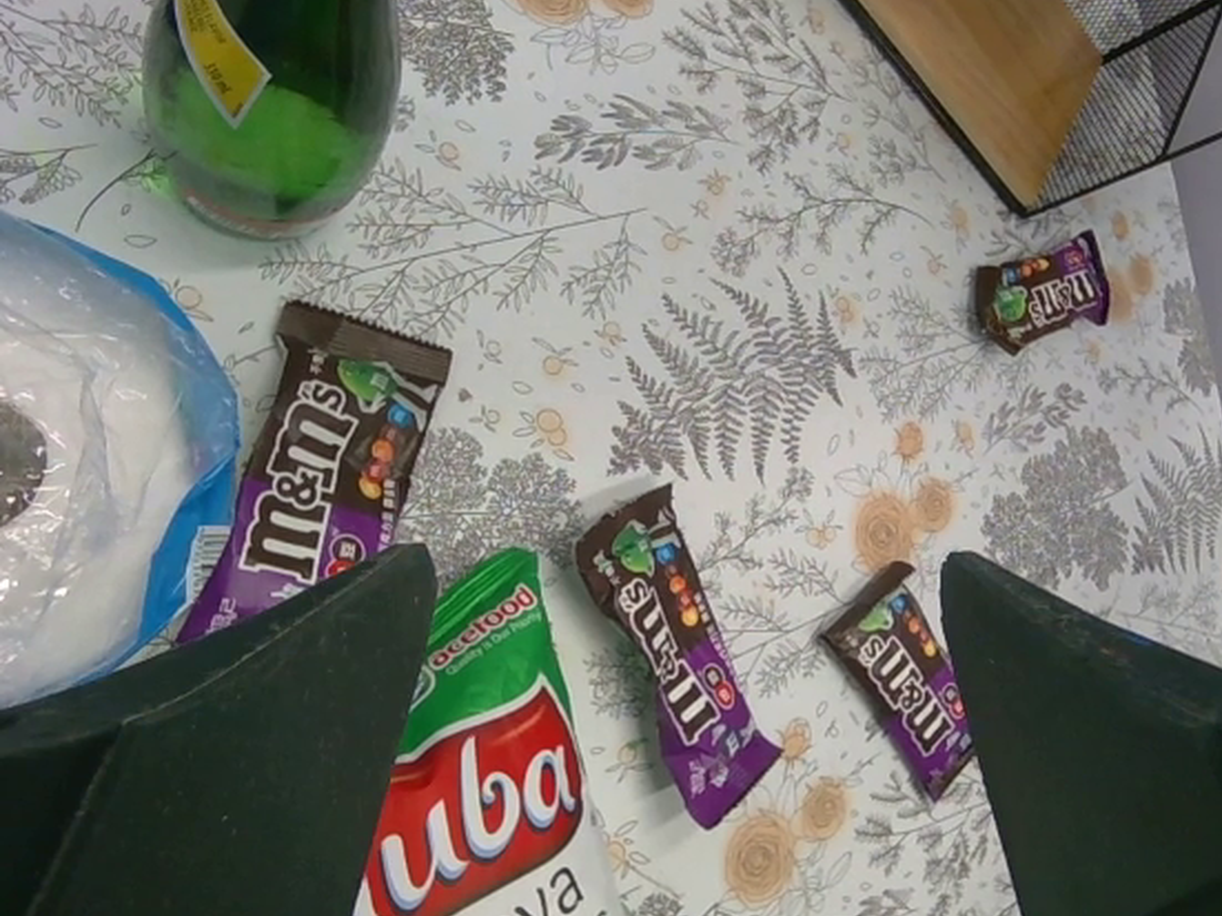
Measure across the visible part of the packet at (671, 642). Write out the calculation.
Physical size ≈ 13.4 cm
Endpoints: (617, 510), (738, 801)
Apparent size = √((738 − 617)² + (801 − 510)²) = 315 px
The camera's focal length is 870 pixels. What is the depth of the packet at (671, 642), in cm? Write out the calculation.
Depth = focal length × physical size / apparent size = 870 × 13.4 / 315 = 37.0 cm
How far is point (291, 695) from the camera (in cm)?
9.8
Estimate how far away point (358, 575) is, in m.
0.123
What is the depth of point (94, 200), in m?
0.290
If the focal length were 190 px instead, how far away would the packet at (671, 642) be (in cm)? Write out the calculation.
Depth = focal length × physical size / apparent size = 190 × 13.4 / 315 = 8.1 cm
